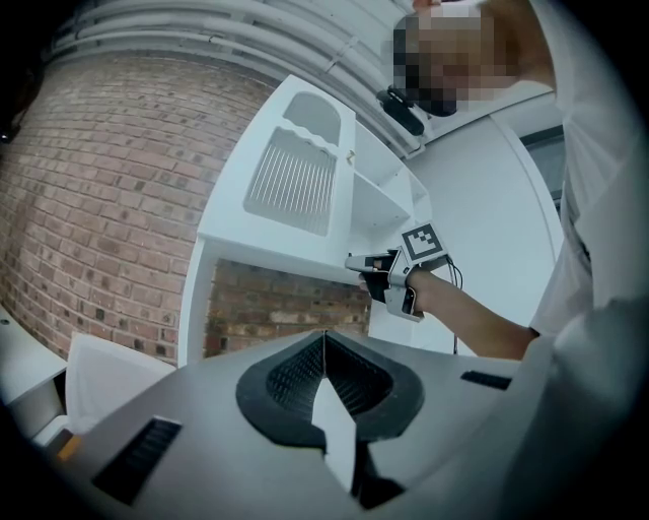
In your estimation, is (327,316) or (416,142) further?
(416,142)

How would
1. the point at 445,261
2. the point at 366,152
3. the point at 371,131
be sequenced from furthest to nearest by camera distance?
the point at 371,131
the point at 366,152
the point at 445,261

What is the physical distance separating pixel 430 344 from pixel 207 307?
1.072m

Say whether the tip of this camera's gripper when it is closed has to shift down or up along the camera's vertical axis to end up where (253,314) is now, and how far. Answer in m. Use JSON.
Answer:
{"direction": "down", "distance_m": 0.153}

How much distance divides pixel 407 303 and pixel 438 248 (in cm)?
10.4

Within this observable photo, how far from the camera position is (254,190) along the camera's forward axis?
26.0cm

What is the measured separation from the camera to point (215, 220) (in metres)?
0.214

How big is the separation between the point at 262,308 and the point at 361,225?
0.607 m

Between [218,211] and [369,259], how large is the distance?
281 mm

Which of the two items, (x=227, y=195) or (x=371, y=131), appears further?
(x=371, y=131)

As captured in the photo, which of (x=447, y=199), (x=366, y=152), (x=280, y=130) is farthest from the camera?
(x=447, y=199)

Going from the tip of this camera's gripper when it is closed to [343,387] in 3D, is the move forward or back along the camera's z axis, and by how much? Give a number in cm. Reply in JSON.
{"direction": "back", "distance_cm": 2.8}

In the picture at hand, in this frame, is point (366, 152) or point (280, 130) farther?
point (366, 152)

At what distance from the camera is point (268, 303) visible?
0.549m

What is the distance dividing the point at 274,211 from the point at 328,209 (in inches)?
4.98

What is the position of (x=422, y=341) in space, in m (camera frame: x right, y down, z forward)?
(0.549, 0.462, 0.691)

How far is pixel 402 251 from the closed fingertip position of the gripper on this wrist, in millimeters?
189

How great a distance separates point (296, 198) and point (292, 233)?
8.3 cm

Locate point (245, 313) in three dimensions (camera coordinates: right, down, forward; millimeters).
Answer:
(-273, 200, 499)

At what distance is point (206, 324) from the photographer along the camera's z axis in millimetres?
420

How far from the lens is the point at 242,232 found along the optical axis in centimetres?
23.7

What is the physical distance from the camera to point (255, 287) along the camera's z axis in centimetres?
52.9

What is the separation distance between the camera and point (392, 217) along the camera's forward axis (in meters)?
0.677

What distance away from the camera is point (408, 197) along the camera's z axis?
0.670 metres

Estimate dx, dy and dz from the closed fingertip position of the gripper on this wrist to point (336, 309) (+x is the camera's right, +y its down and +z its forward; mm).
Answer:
(61, 199, 615)

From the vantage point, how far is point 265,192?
274mm

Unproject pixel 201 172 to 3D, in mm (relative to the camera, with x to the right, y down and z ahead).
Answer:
(-463, -328, 453)
